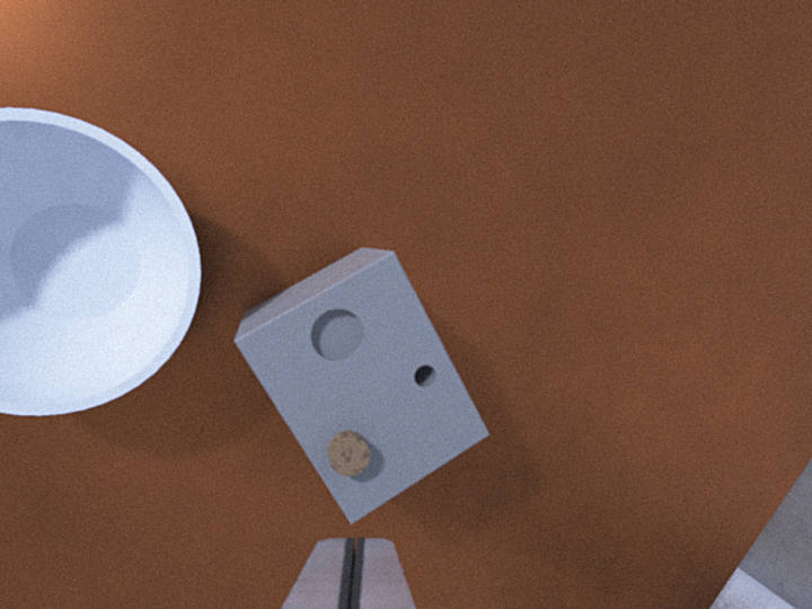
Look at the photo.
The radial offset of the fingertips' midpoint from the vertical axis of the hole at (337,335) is 48 mm.
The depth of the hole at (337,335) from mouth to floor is 3 mm.
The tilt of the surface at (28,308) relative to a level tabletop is 39°.
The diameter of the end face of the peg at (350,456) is 13 mm.
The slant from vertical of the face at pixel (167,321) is 28°.
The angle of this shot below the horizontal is 74°.
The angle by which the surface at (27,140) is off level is 63°.
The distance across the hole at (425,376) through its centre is 8 mm.
